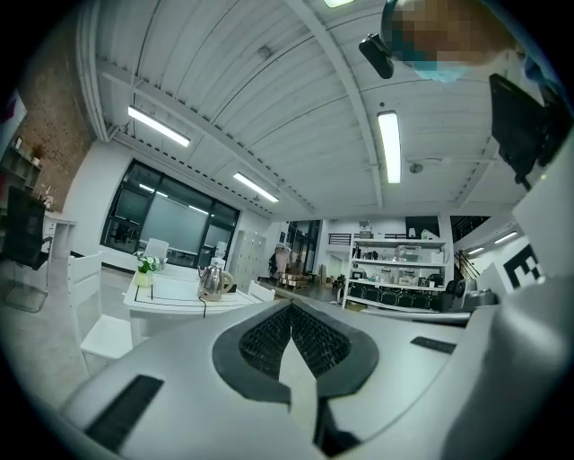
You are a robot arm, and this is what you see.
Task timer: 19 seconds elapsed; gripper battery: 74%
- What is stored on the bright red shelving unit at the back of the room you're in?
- The shelving is white; it holds boxes and assorted items.
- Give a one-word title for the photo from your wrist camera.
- Workspace
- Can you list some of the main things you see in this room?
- Table, chairs, kettle, shelves, windows, ceiling lights
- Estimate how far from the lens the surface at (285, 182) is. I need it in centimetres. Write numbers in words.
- Three hundred five centimetres
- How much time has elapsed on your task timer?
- My task timer shows 19 seconds elapsed.
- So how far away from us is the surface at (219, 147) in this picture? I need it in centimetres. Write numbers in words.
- Two hundred seventeen centimetres
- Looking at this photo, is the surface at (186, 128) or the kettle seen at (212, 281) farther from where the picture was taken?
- The surface at (186, 128)
